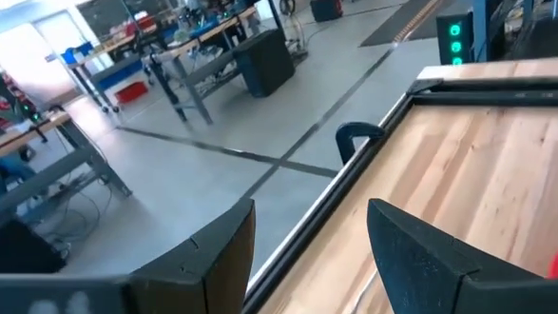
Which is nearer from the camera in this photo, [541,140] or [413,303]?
[413,303]

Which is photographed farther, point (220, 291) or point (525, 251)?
point (525, 251)

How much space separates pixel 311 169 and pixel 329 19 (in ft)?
13.014

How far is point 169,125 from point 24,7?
3.284 metres

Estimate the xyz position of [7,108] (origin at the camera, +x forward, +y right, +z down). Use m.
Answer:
(2.263, -1.965, -0.347)

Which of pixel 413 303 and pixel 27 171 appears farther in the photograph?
pixel 27 171

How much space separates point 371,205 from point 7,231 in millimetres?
2697

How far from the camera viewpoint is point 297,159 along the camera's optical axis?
228.1 centimetres

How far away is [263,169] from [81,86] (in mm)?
4682

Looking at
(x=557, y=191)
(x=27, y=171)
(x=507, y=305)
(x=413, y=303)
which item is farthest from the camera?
(x=27, y=171)

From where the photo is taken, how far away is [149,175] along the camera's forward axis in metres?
2.980

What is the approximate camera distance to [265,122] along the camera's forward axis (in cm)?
298.5

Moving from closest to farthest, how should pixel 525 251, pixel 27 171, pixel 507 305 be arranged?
pixel 507 305 < pixel 525 251 < pixel 27 171

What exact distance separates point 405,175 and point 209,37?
3.295 meters

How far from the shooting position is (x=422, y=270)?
7.1 centimetres

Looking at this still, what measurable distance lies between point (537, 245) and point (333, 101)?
256.6 cm

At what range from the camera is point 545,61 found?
1.945 ft

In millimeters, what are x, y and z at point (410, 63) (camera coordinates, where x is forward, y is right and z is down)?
(2850, 1231, -878)

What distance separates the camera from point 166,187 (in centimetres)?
266.6

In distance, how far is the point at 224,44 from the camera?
3.613 m

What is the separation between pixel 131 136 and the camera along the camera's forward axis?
4.132 metres

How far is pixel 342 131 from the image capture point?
606 millimetres

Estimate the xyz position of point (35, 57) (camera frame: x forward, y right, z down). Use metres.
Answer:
(5.071, -3.946, -1.612)
